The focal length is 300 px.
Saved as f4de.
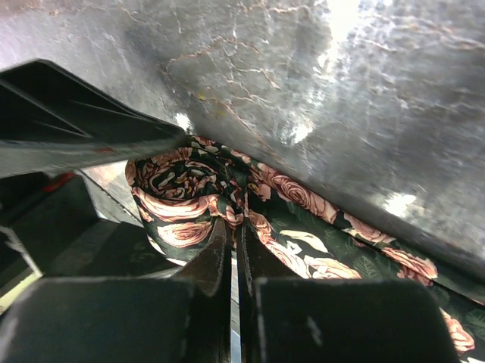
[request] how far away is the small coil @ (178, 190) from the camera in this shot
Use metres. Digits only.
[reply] 0.140
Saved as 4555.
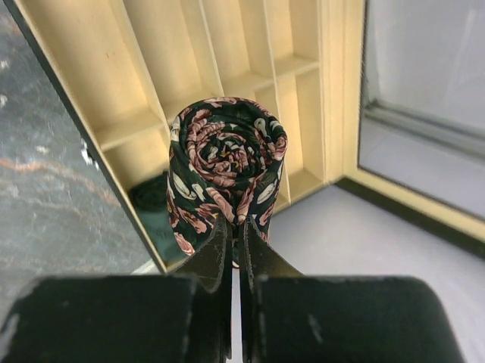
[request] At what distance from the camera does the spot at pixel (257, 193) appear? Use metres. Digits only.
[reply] 0.137
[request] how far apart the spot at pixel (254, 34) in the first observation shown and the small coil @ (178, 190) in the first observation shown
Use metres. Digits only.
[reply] 0.077
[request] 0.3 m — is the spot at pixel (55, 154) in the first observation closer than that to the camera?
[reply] yes
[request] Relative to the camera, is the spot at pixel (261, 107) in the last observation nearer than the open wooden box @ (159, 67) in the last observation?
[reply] yes
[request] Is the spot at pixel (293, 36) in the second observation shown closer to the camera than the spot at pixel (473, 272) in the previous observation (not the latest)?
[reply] no
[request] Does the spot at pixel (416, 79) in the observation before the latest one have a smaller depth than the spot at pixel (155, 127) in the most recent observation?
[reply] yes
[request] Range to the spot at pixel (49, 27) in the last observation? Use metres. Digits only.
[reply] 0.225
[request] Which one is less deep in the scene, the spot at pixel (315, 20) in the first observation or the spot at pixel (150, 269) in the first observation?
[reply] spot at pixel (315, 20) in the first observation
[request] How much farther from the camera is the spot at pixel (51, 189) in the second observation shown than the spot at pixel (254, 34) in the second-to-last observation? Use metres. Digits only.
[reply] 0.189
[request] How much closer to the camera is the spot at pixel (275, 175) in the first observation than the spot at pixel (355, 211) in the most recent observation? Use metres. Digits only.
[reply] 0.257
